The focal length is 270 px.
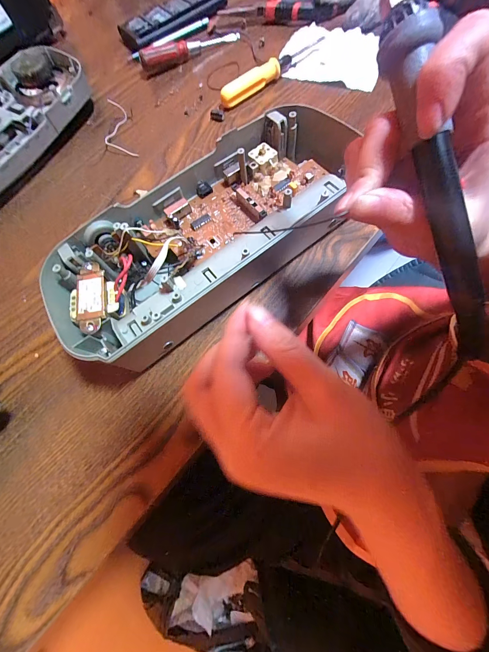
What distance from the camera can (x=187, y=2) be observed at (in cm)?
39.3

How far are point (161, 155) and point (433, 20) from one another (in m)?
0.284

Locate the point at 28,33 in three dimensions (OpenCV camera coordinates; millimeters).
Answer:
(-304, -411, 377)

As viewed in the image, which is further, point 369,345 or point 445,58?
point 369,345

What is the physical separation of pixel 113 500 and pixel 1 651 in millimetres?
101

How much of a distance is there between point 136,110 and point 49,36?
22.3 cm

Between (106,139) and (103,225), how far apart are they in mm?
179

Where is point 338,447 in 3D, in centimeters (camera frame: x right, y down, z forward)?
(3.8, 4.9, 10.8)

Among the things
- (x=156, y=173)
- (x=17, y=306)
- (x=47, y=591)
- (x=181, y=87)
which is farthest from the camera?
(x=181, y=87)

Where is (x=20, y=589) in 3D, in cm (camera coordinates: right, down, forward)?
(-15.1, 17.7, 18.0)

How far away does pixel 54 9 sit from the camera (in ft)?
1.263

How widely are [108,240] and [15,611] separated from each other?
0.269 m

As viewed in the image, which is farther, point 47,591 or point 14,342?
point 14,342

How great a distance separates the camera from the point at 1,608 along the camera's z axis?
6.99 inches

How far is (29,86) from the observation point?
12.56 inches

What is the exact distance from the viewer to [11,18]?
35.7cm

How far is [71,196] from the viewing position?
30.4cm

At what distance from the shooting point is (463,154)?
12.8cm

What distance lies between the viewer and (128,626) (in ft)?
1.672

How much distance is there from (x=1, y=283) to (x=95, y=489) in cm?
22.7

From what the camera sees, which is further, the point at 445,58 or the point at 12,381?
the point at 12,381

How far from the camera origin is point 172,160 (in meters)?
0.313

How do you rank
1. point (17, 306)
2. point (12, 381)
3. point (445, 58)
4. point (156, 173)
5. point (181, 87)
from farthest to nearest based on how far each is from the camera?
point (181, 87)
point (156, 173)
point (17, 306)
point (12, 381)
point (445, 58)
